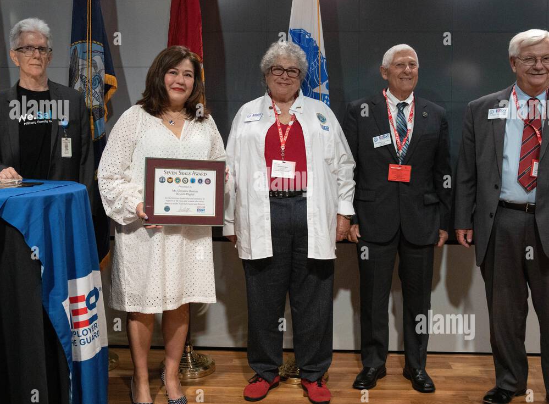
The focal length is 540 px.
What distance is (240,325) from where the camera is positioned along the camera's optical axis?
12.6ft

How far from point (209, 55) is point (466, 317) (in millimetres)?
2595

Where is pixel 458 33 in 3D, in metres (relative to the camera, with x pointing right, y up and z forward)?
(1.27, 1.16, 3.68)

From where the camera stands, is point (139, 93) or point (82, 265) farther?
point (139, 93)

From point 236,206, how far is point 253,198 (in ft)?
0.53

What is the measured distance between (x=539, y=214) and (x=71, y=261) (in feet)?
7.52

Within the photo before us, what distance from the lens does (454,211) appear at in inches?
121

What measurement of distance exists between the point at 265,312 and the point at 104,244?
121 centimetres

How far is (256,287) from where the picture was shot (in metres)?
3.03

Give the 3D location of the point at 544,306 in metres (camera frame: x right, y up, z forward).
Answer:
(1.45, -0.56, 2.84)

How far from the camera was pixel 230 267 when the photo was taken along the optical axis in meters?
3.84

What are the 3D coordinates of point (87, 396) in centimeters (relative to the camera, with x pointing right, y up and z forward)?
(-79, -82, 226)

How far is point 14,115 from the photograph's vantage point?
2964 millimetres

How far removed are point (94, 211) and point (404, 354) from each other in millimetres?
2143

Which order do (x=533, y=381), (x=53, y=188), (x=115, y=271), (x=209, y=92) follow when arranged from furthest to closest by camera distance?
(x=209, y=92) → (x=533, y=381) → (x=115, y=271) → (x=53, y=188)

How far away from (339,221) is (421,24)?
1610 millimetres

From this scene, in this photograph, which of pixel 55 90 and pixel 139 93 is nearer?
pixel 55 90

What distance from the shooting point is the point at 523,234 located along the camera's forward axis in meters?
2.81

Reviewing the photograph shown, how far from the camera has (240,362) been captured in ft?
11.9

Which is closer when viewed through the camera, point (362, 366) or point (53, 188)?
point (53, 188)

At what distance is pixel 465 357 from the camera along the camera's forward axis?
3696 mm

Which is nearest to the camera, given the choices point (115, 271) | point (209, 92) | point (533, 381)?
point (115, 271)

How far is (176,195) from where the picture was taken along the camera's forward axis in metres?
2.55
